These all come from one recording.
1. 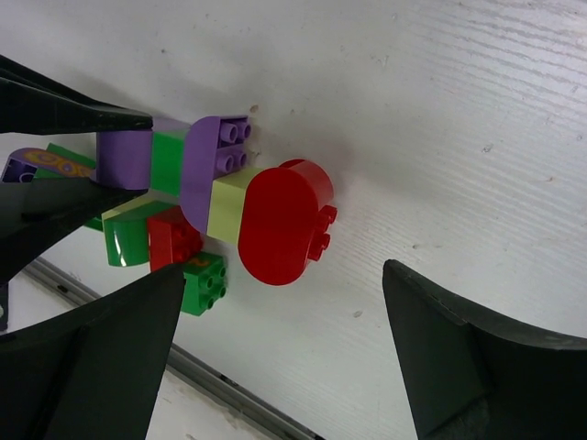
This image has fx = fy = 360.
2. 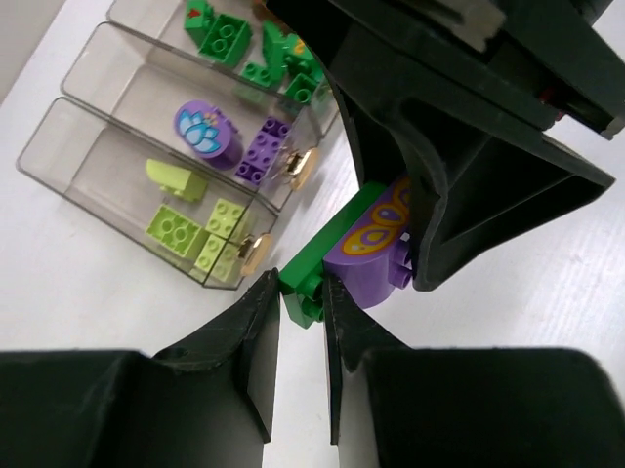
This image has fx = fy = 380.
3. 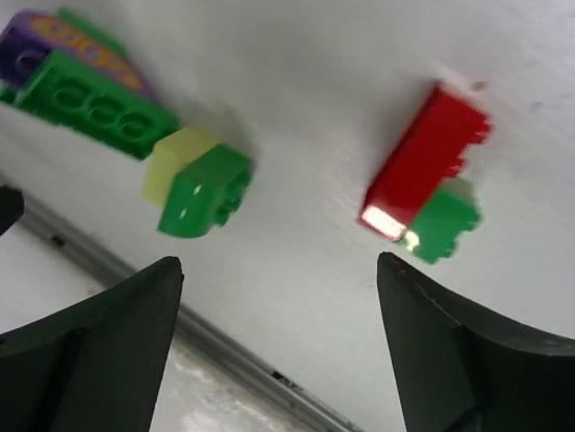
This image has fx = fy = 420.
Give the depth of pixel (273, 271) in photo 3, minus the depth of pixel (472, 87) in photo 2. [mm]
159 millimetres.
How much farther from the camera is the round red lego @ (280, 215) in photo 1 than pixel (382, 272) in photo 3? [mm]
38 millimetres.
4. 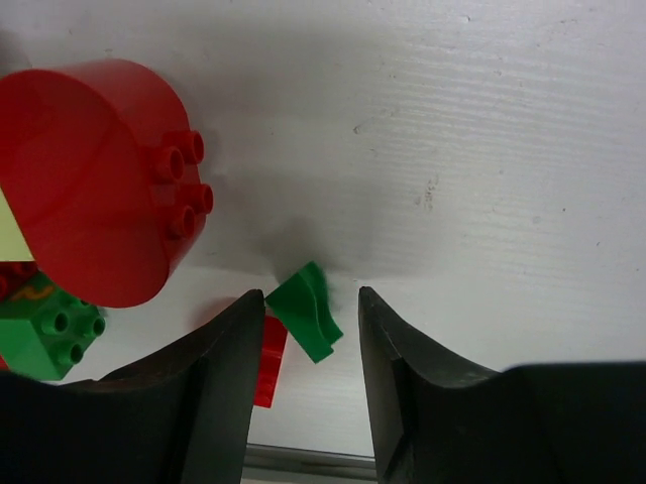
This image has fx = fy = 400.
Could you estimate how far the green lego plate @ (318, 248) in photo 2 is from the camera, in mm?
146 millimetres.
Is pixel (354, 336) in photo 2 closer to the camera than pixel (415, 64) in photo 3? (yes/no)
Yes.
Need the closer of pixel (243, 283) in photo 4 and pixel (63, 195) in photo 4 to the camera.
Pixel (63, 195) in photo 4.
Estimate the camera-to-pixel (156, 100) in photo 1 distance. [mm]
237 millimetres.
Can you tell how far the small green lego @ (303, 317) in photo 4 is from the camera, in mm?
147 millimetres.
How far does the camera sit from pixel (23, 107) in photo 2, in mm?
430 millimetres.
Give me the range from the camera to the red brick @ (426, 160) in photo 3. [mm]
158 millimetres.
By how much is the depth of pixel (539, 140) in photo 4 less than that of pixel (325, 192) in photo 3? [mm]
81 millimetres.
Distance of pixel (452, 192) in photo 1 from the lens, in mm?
192 millimetres.
